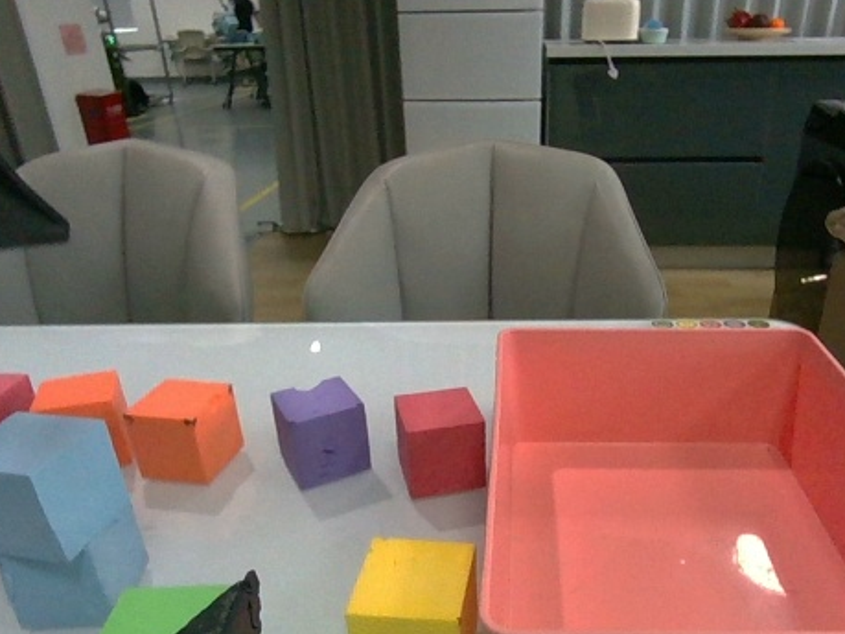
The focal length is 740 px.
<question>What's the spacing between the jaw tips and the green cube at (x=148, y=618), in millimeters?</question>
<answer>328</answer>
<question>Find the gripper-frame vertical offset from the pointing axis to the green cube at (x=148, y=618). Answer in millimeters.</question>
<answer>199 down</answer>
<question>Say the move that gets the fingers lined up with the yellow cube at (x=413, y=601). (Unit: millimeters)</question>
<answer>41 left, then 199 down</answer>
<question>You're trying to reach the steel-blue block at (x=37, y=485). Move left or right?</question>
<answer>left</answer>
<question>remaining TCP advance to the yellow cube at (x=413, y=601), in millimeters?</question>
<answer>206</answer>
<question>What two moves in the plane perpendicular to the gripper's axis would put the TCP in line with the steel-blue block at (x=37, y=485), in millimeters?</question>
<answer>240 left, then 150 down</answer>
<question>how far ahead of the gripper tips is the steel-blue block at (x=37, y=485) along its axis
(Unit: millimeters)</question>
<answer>240</answer>
